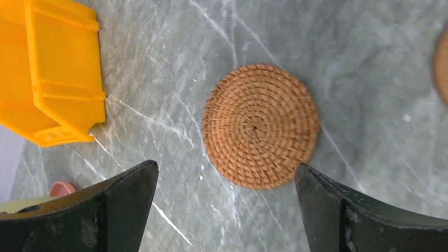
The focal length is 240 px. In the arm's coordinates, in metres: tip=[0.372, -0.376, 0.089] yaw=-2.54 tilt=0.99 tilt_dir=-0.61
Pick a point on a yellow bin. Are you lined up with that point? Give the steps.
Yellow bin: pixel (49, 92)
Going straight down, the gripper lands at: (263, 159)
Gap right in the image ~ -0.212 m
Gap up in the image ~ 0.062 m
Image right, in the arm's axes = (cos(yaw), sin(yaw)) = (cos(-2.54), sin(-2.54)) = (-0.824, -0.566)
Image up, in the arm's axes = (-sin(yaw), cos(yaw)) = (0.566, -0.824)
Move = gap right * image right + gap up * image up = -0.212 * (-0.824, -0.566) + 0.062 * (0.566, -0.824) = (0.210, 0.069) m
Target = tip + move = (0.372, -0.376) + (0.210, 0.069) = (0.582, -0.307) m
Distance to move = sqrt(0.210**2 + 0.069**2) = 0.221 m
Lined up (within 0.02 m)? 0.221 >= 0.02, so no
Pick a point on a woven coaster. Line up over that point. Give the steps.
Woven coaster: pixel (260, 126)
Going straight down, the gripper lands at: (263, 159)
Gap right in the image ~ -0.003 m
Gap up in the image ~ 0.028 m
Image right, in the arm's axes = (cos(yaw), sin(yaw)) = (cos(-2.54), sin(-2.54)) = (-0.824, -0.566)
Image up, in the arm's axes = (-sin(yaw), cos(yaw)) = (0.566, -0.824)
Move = gap right * image right + gap up * image up = -0.003 * (-0.824, -0.566) + 0.028 * (0.566, -0.824) = (0.018, -0.021) m
Target = tip + move = (0.372, -0.376) + (0.018, -0.021) = (0.390, -0.397) m
Distance to move = sqrt(0.018**2 + (-0.021)**2) = 0.028 m
Already lined up (within 0.02 m)? 0.028 >= 0.02, so no
